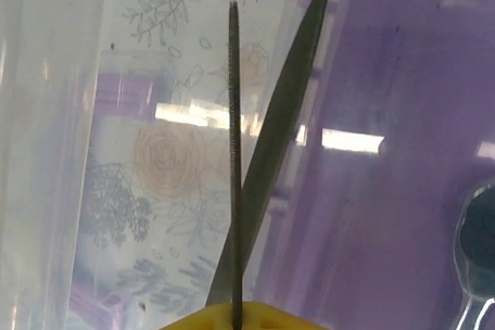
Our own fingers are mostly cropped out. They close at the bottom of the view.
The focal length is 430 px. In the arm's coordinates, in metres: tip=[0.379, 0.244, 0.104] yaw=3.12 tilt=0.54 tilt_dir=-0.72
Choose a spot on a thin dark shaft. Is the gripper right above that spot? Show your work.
Thin dark shaft: at (233, 23)
Going straight down, the gripper lands at: (324, 230)
Error right in the picture: about -0.036 m
Error up in the picture: about 0.085 m
Picture right, in the arm's axes = (cos(yaw), sin(yaw)) = (cos(3.12), sin(3.12)) = (-1.000, 0.022)
Picture up, in the arm's axes = (-sin(yaw), cos(yaw)) = (-0.022, -1.000)
Move = error right * picture right + error up * picture up = -0.036 * (-1.000, 0.022) + 0.085 * (-0.022, -1.000) = (0.034, -0.086) m
Target = tip + move = (0.379, 0.244) + (0.034, -0.086) = (0.413, 0.158) m
Length of the move = sqrt(0.034^2 + (-0.086)^2) = 0.092 m
Lined up (within 0.02 m)? 0.092 >= 0.02, so no
